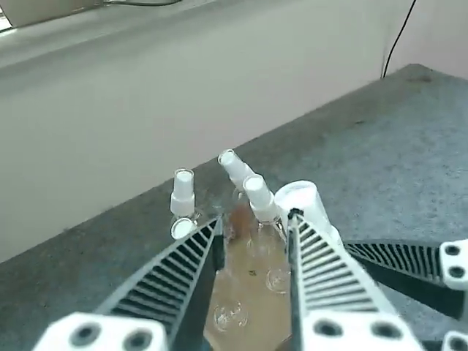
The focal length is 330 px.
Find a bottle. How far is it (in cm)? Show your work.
Location: (186, 217)
Edge pixels: (170, 204), (194, 203)
Span in pixels = √((194 - 170)² + (204 - 203)²) = 24 px
Real span ≈ 2.2 cm
Depth = focal length × real span / span in pixels = 330 × 2.2 / 24 = 30.3 cm
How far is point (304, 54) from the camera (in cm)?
56.3
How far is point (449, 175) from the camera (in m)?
0.409
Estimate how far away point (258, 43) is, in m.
0.508
